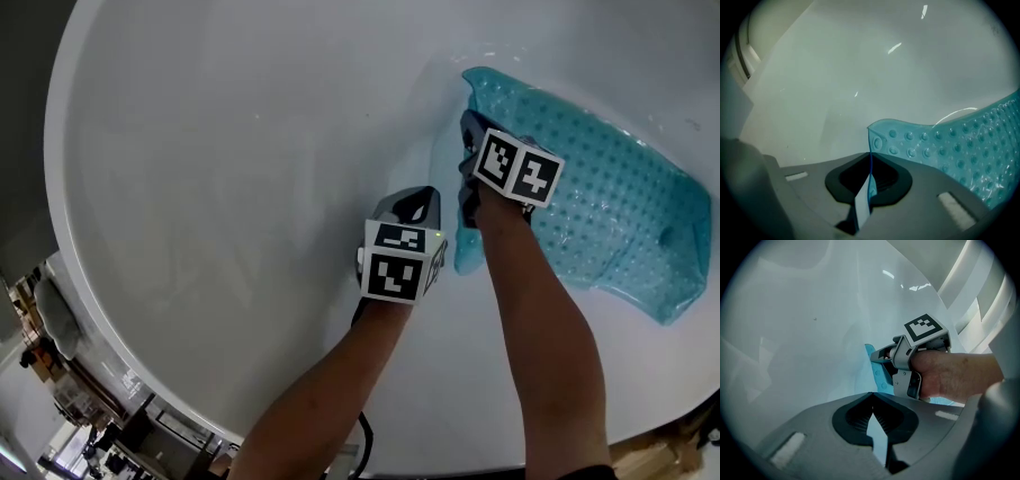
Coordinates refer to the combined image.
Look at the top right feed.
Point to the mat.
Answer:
(964,150)

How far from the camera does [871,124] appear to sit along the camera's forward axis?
0.136 meters
